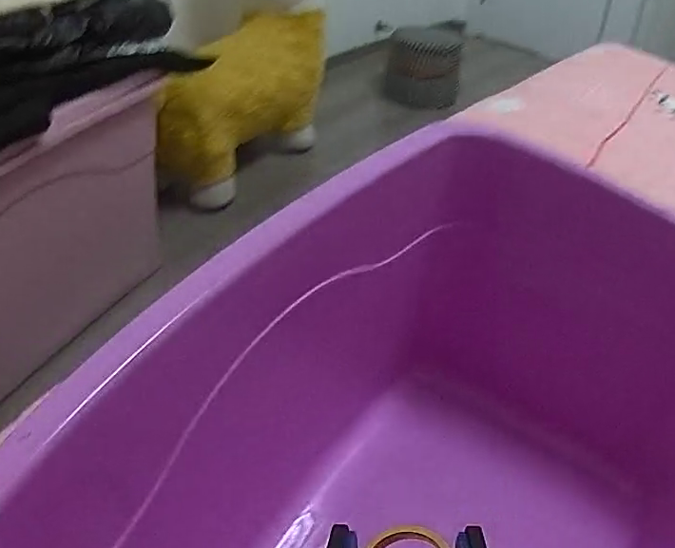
Is pixel (179, 546) further away from the camera than pixel (56, 507)? Write 1 for yes and 0 for no.
Answer: 1
If I drew a straight line from pixel (56, 507) to pixel (184, 340), how long would it be?
Answer: approx. 2.7 in
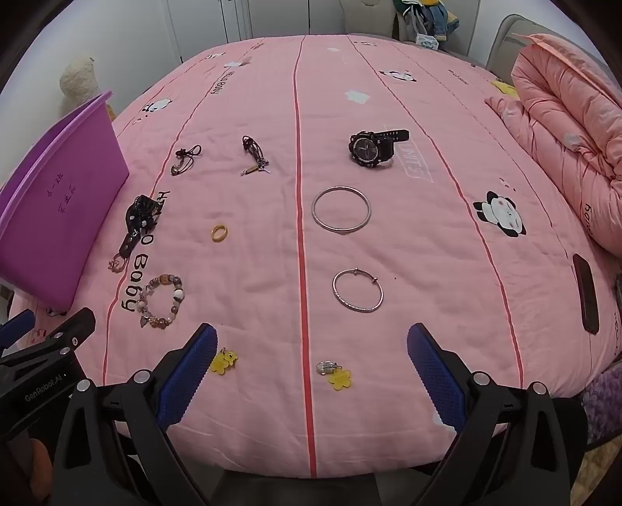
Is pixel (360, 358) further away from the camera than pixel (362, 245)? Write 1 for yes and 0 for no.
Answer: 0
If I drew a straight line from pixel (362, 245) to pixel (418, 211), how long would it be?
Answer: approx. 3.9 in
